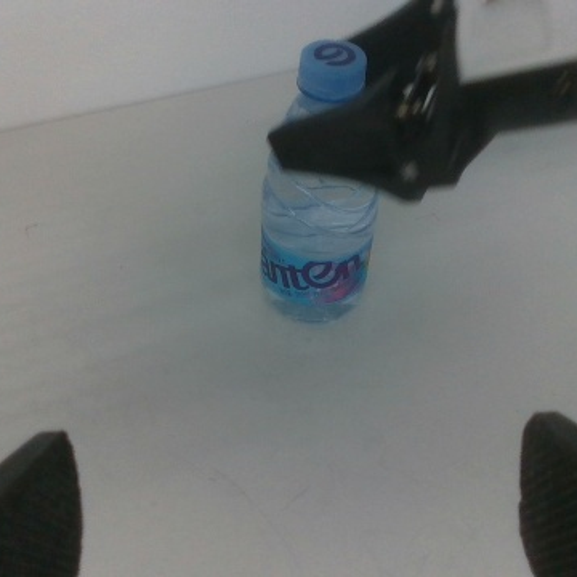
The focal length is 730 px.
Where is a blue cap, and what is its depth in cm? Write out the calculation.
Position in the image: (332, 69)
Endpoints: (300, 67), (364, 74)
Span in the image = √((364 - 300)² + (74 - 67)²) = 64 px
Actual span ≈ 3.0 cm
Depth = focal length × actual span / span in the image = 730 × 3.0 / 64 = 34.2 cm
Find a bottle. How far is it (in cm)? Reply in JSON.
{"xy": [318, 205], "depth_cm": 37.3}
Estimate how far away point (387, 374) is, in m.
0.419
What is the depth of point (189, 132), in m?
0.584
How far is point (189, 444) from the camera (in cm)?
38.7
